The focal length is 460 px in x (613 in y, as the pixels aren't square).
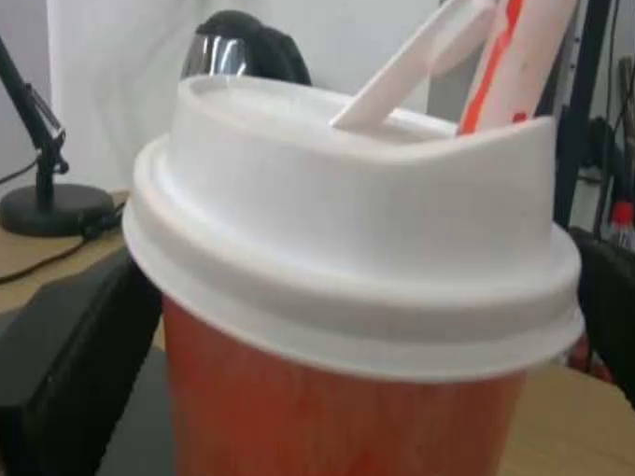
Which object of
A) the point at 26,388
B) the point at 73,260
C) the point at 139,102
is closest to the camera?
the point at 26,388

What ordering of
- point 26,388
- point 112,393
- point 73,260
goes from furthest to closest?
point 73,260, point 112,393, point 26,388

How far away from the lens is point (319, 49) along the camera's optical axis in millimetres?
589

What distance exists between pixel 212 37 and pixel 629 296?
1.614ft

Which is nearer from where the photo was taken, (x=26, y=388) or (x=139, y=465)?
(x=26, y=388)

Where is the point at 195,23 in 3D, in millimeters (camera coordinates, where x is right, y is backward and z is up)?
(-192, -721, 255)

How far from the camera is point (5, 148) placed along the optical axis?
95.4cm

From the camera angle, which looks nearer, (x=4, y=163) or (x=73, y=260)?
(x=73, y=260)

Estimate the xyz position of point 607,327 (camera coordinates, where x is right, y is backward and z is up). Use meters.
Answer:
(0.066, -0.100, -0.015)

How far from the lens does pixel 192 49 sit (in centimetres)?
53.1

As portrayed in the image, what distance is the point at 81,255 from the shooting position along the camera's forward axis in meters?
0.57

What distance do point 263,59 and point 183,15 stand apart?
297 mm

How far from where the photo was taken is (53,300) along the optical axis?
90 millimetres

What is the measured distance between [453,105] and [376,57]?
105 mm

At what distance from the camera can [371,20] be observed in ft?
1.76

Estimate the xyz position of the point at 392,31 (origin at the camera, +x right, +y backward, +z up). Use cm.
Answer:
(8.8, -52.5, 18.1)

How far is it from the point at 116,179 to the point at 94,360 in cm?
89.1

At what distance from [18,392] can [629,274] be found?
11.5 cm

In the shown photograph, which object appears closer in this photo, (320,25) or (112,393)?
(112,393)

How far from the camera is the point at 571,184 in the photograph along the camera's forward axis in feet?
3.41

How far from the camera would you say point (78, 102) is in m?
0.94

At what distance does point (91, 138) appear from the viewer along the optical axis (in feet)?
3.06
